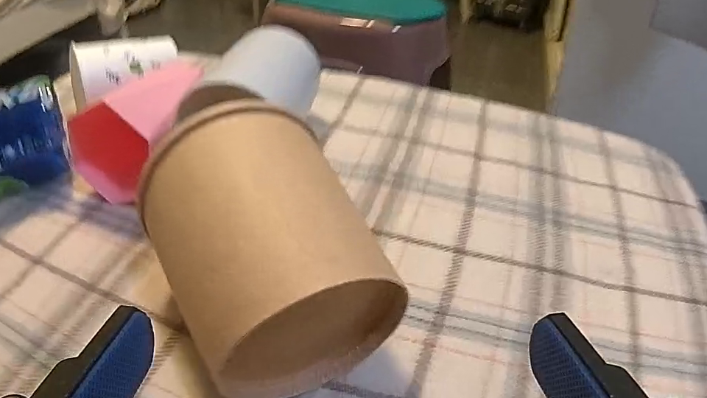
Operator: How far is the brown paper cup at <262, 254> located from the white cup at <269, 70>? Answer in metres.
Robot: Somewhere around 0.151 metres.
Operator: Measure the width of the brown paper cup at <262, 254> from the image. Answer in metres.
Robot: About 0.070 metres.
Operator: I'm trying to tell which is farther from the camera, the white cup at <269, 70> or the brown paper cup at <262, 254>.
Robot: I think the white cup.
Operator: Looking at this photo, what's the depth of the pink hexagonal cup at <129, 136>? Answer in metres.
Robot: Around 0.225 metres.
